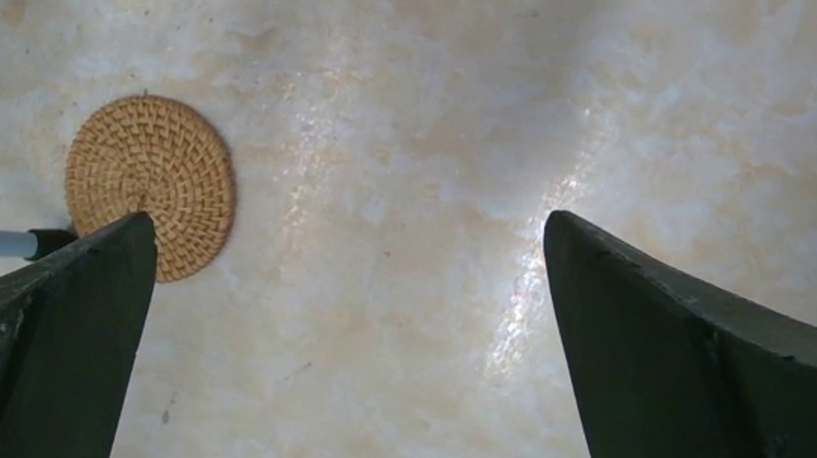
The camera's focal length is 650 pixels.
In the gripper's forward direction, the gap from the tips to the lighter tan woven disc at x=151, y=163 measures 12.8 cm.
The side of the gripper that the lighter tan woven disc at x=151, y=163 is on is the left.
